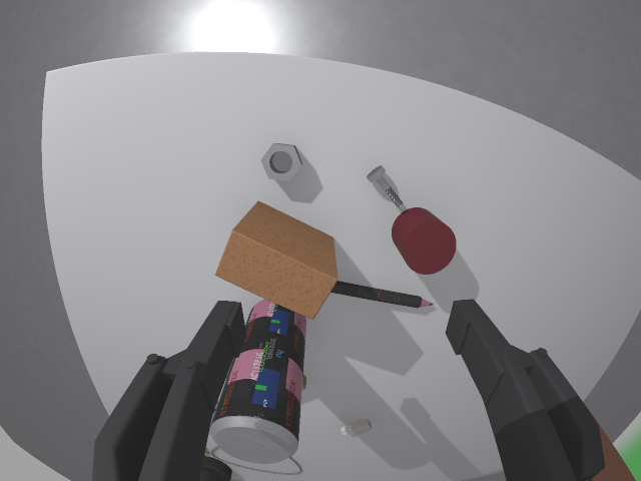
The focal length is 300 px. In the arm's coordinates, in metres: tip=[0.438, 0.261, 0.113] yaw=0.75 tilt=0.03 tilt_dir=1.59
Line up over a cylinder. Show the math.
Cylinder: at (424, 241)
Going straight down, the gripper lands at: (337, 238)
Offset right in the image ≈ 0.058 m
Offset up in the image ≈ 0.011 m
Image right, in the arm's axes = (cos(yaw), sin(yaw)) = (cos(0.75), sin(0.75)) = (0.732, 0.682)
Image up, in the arm's axes = (-sin(yaw), cos(yaw)) = (-0.682, 0.732)
Move = offset right × image right + offset up × image up = 0.058 × (0.732, 0.682) + 0.011 × (-0.682, 0.732) = (0.035, 0.048) m
Goal = tip + move = (0.438, 0.261) + (0.035, 0.048) = (0.473, 0.309) m
Distance to move = √(0.035² + 0.048²) = 0.059 m
Lined up to begin with (within 0.02 m)? 0.059 ≥ 0.02, so no
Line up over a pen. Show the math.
Pen: at (379, 295)
Going straight down, the gripper lands at: (337, 238)
Offset right in the image ≈ 0.036 m
Offset up in the image ≈ -0.048 m
Image right, in the arm's axes = (cos(yaw), sin(yaw)) = (cos(0.75), sin(0.75)) = (0.732, 0.682)
Image up, in the arm's axes = (-sin(yaw), cos(yaw)) = (-0.682, 0.732)
Move = offset right × image right + offset up × image up = 0.036 × (0.732, 0.682) + (-0.048) × (-0.682, 0.732) = (0.059, -0.011) m
Goal = tip + move = (0.438, 0.261) + (0.059, -0.011) = (0.497, 0.250) m
Distance to move = √(0.059² + (-0.011)²) = 0.060 m
Lined up to begin with (within 0.02 m)? 0.060 ≥ 0.02, so no
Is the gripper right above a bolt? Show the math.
Bolt: at (384, 184)
Going straight down, the gripper lands at: (337, 238)
Offset right in the image ≈ 0.034 m
Offset up in the image ≈ 0.045 m
Image right, in the arm's axes = (cos(yaw), sin(yaw)) = (cos(0.75), sin(0.75)) = (0.732, 0.682)
Image up, in the arm's axes = (-sin(yaw), cos(yaw)) = (-0.682, 0.732)
Move = offset right × image right + offset up × image up = 0.034 × (0.732, 0.682) + 0.045 × (-0.682, 0.732) = (-0.006, 0.056) m
Goal = tip + move = (0.438, 0.261) + (-0.006, 0.056) = (0.432, 0.317) m
Distance to move = √((-0.006)² + 0.056²) = 0.056 m
Lined up (within 0.02 m)? 0.056 ≥ 0.02, so no
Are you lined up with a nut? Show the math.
Nut: at (272, 169)
Going straight down, the gripper lands at: (337, 238)
Offset right in the image ≈ -0.047 m
Offset up in the image ≈ 0.056 m
Image right, in the arm's axes = (cos(yaw), sin(yaw)) = (cos(0.75), sin(0.75)) = (0.732, 0.682)
Image up, in the arm's axes = (-sin(yaw), cos(yaw)) = (-0.682, 0.732)
Move = offset right × image right + offset up × image up = -0.047 × (0.732, 0.682) + 0.056 × (-0.682, 0.732) = (-0.073, 0.009) m
Goal = tip + move = (0.438, 0.261) + (-0.073, 0.009) = (0.365, 0.270) m
Distance to move = √((-0.073)² + 0.009²) = 0.074 m
Lined up (within 0.02 m)? 0.074 ≥ 0.02, so no
